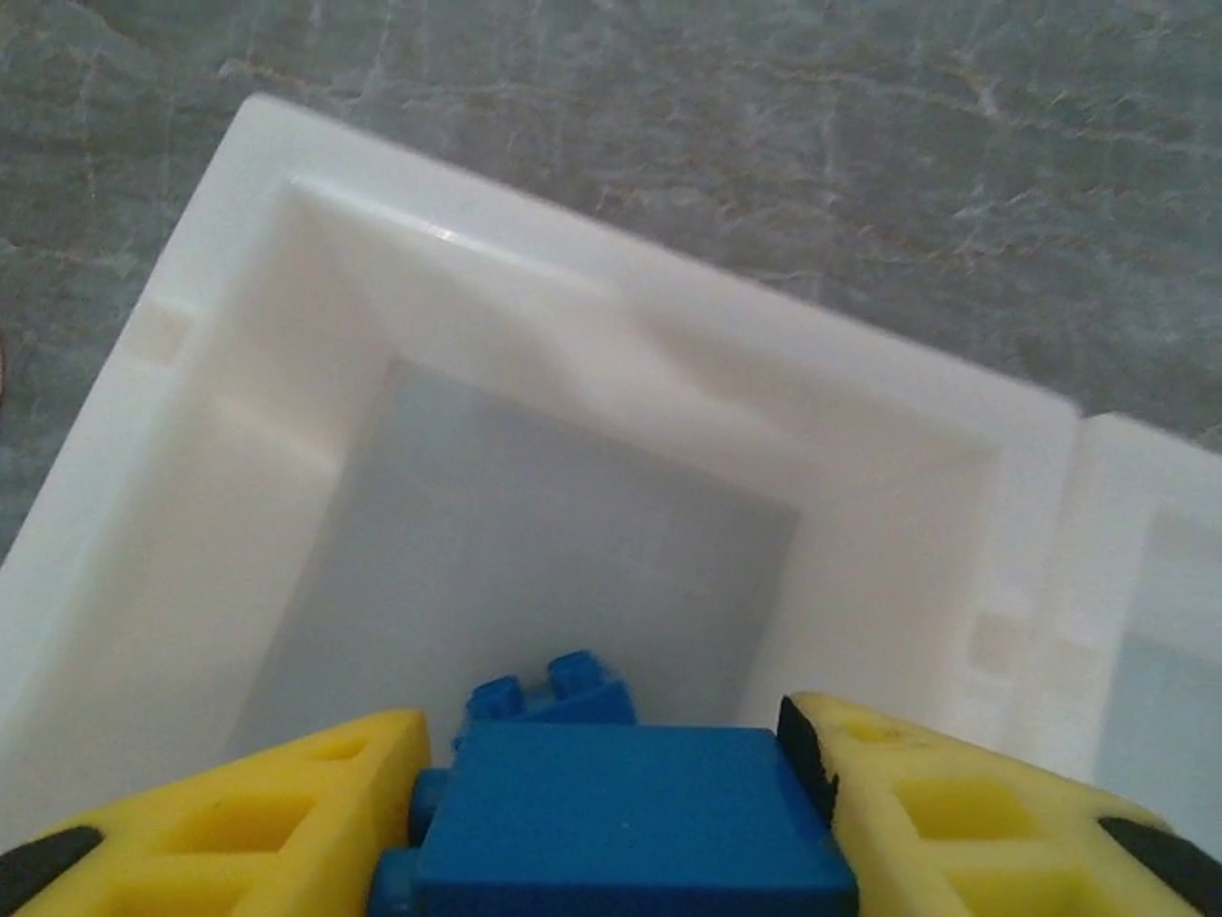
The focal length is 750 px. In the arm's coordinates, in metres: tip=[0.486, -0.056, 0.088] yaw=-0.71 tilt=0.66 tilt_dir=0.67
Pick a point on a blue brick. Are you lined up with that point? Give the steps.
Blue brick: at (631, 822)
Spot straight below the gripper: (611, 738)
Gap right in the picture: about -0.002 m
Gap up in the picture: about -0.003 m
Picture right, in the arm's axes = (cos(yaw), sin(yaw)) = (cos(-0.71), sin(-0.71)) = (0.758, -0.652)
Picture up, in the arm's axes = (-sin(yaw), cos(yaw)) = (0.652, 0.758)
Move = gap right * picture right + gap up * picture up = -0.002 * (0.758, -0.652) + (-0.003) * (0.652, 0.758) = (-0.003, -0.001) m
Goal = tip + move = (0.486, -0.056) + (-0.003, -0.001) = (0.483, -0.057) m
Distance to move = sqrt((-0.003)^2 + (-0.001)^2) = 0.003 m
Lined up (within 0.02 m)? 0.003 < 0.02, so yes
